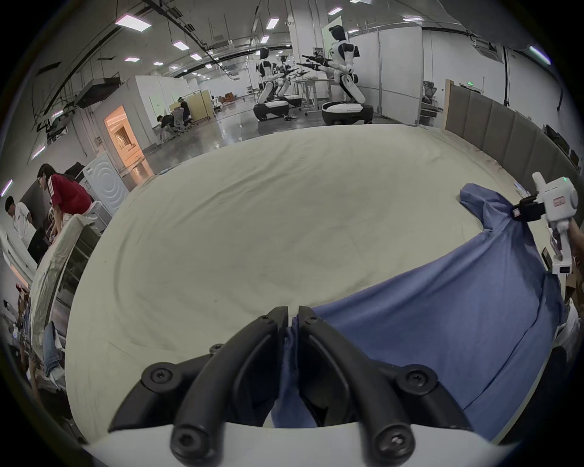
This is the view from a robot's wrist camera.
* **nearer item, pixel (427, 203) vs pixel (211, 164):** pixel (427, 203)
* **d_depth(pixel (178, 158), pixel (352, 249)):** 2408mm
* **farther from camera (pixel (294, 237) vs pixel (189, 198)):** pixel (189, 198)
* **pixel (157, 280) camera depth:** 246mm
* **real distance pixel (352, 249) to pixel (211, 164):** 567mm
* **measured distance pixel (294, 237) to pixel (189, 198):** 334mm
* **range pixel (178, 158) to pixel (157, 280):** 3458mm
